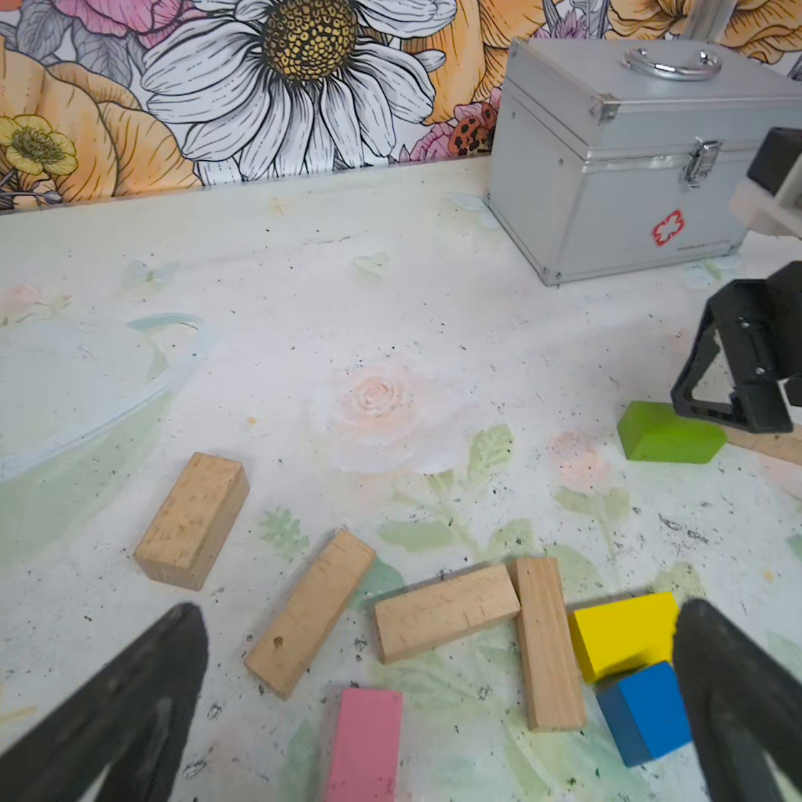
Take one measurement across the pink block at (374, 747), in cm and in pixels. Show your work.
True span ≈ 3.0 cm
Opposite edges: (331, 743), (399, 750)
Span in pixels = sqrt((399 - 331)^2 + (750 - 743)^2) = 68 px
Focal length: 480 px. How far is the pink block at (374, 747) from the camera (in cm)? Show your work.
Distance from the camera = focal length * true span / span in pixels = 480 * 3.0 / 68 = 21.2 cm
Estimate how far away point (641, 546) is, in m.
0.304
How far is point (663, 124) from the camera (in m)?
0.389
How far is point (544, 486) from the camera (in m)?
0.324
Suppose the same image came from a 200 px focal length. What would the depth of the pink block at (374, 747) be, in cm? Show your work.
Distance from the camera = focal length * true span / span in pixels = 200 * 3.0 / 68 = 8.8 cm
